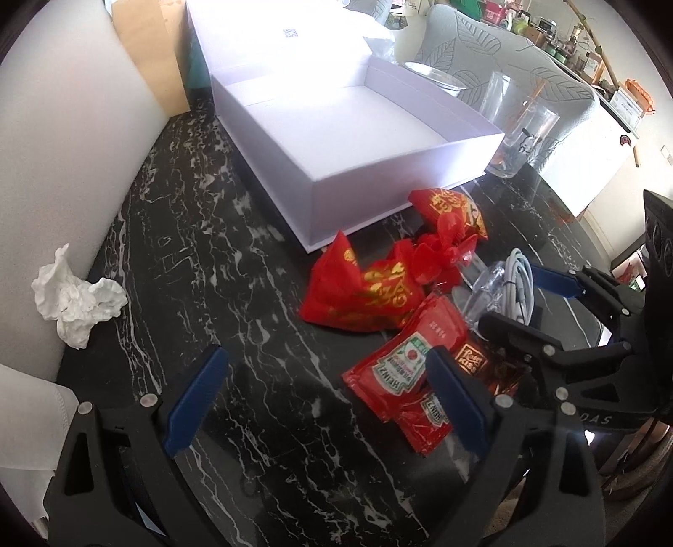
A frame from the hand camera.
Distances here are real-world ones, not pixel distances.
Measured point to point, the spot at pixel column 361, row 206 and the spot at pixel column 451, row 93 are 0.269 m apart.
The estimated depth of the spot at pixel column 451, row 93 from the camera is 0.261 m.
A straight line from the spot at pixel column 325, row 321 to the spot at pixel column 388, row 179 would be 0.094 m long.
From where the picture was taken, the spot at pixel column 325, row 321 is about 0.139 m away.
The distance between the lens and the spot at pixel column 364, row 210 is 0.166 m.
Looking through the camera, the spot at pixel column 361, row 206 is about 0.160 m away.
